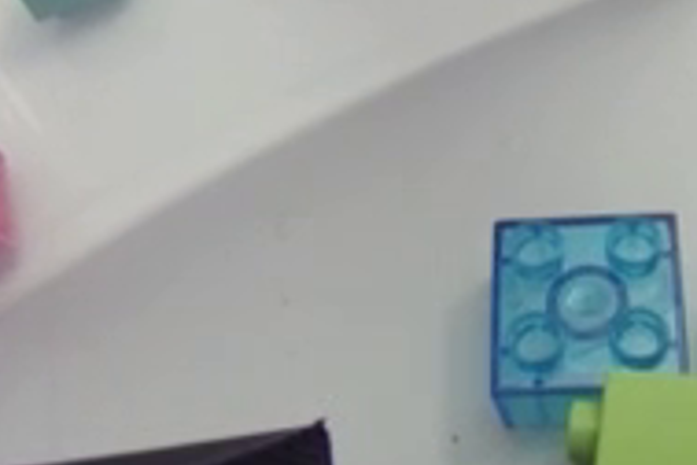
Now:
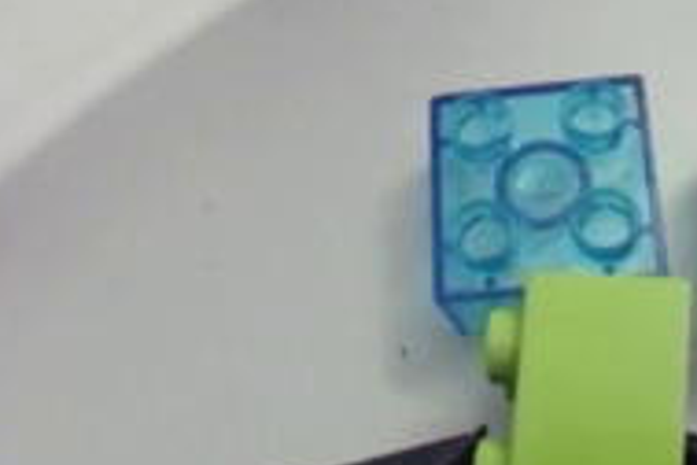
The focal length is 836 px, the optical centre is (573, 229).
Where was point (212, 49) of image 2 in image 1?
[294, 160]
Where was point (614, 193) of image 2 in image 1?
[647, 312]
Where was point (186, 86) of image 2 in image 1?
[269, 191]
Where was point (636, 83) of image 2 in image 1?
[670, 220]
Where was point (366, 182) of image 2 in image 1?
[430, 290]
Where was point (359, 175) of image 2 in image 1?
[424, 283]
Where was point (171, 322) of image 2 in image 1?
[246, 398]
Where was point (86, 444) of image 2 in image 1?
out of view
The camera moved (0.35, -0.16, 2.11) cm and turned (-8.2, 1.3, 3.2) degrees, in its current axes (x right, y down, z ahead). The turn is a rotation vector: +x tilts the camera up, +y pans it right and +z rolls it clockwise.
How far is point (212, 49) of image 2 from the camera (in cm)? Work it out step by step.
Match in image 1: (294, 160)
Lens distortion: too large to triangulate
Depth by eye ≈ 14.8 cm
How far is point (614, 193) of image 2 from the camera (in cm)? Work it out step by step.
Match in image 1: (647, 312)
Lens distortion: small
Without the rotation = (647, 312) rotated by (8.2, -1.3, -3.2) degrees = (629, 188)
Parallax in x = 629 - 614 = 15 px
Pixels from centre = 629 - 573 = 56 px
Depth = (focal length * move right - pixels from centre * move ahead) / parallax = (836 * 0.35 - 56 * 2.11) / 15 = (292.6 - 118.16) / 15 = 174.44 / 15 = 11.6 cm
